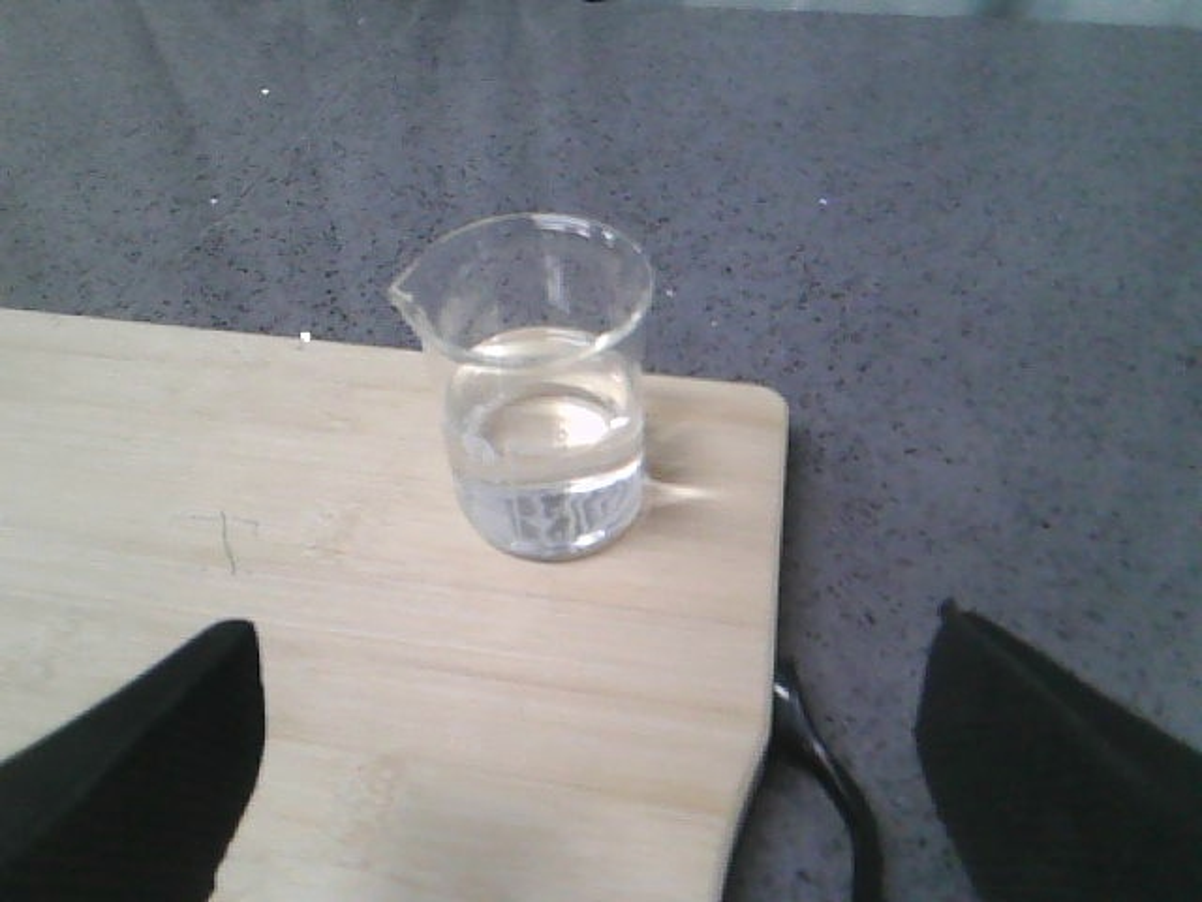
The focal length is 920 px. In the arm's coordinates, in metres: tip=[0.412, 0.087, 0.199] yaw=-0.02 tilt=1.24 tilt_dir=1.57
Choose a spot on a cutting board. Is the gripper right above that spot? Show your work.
Cutting board: at (498, 728)
Spot straight below the gripper: (635, 887)
Error right in the picture ≈ -0.025 m
Error up in the picture ≈ 0.030 m
Picture right, in the arm's axes = (cos(yaw), sin(yaw)) = (cos(-0.02), sin(-0.02)) = (1.000, -0.020)
Picture up, in the arm's axes = (-sin(yaw), cos(yaw)) = (0.020, 1.000)
Move = error right × picture right + error up × picture up = -0.025 × (1.000, -0.020) + 0.030 × (0.020, 1.000) = (-0.024, 0.030) m
Target = tip + move = (0.412, 0.087) + (-0.024, 0.030) = (0.388, 0.117) m
Distance to move = √((-0.024)² + 0.030²) = 0.038 m
Lined up (within 0.02 m)? 0.038 ≥ 0.02, so no
